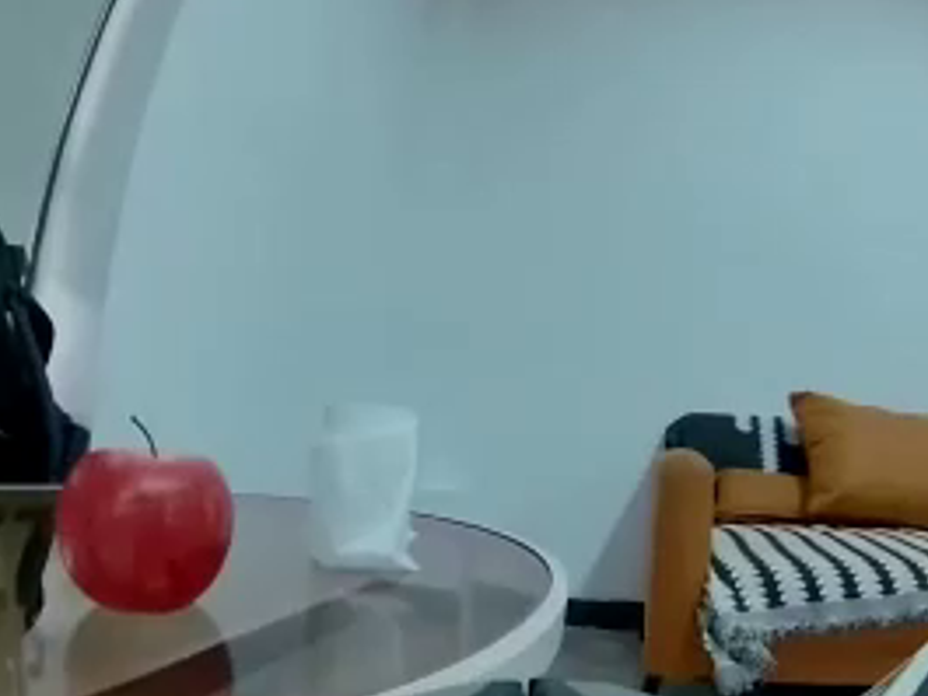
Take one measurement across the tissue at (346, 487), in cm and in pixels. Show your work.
Real size ≈ 6.7 cm
Edge pixels: (309, 487), (414, 487)
Size in pixels = 414 - 309 = 105 px
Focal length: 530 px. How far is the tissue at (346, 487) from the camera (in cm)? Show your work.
Depth = focal length · real size / size in pixels = 530 · 6.7 / 105 = 33.8 cm
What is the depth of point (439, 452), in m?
1.689
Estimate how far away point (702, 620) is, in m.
0.844
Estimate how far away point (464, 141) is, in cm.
173.0
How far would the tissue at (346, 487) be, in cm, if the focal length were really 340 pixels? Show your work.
Depth = focal length · real size / size in pixels = 340 · 6.7 / 105 = 21.7 cm
